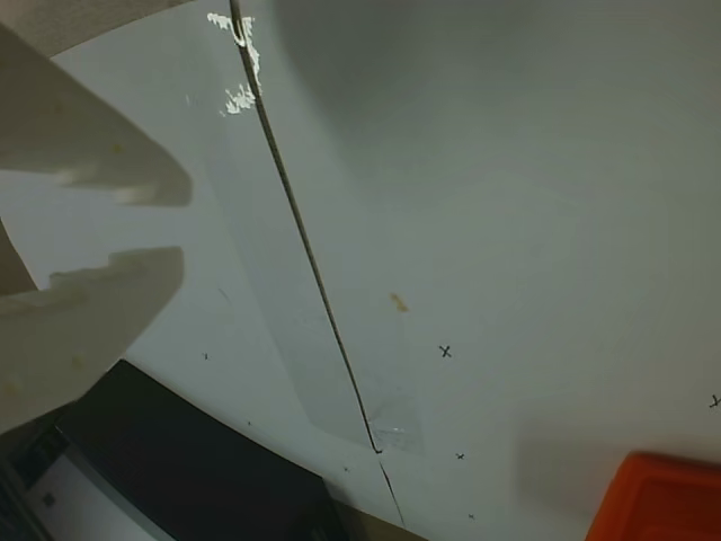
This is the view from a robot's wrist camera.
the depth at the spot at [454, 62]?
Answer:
Approx. 6.6 centimeters
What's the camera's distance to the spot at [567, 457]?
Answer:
Approx. 10.6 centimeters
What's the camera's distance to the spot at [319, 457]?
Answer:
Approx. 19.0 centimeters
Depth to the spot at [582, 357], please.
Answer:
Approx. 8.6 centimeters
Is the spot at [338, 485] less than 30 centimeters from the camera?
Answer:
Yes
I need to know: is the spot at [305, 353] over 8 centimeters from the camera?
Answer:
Yes
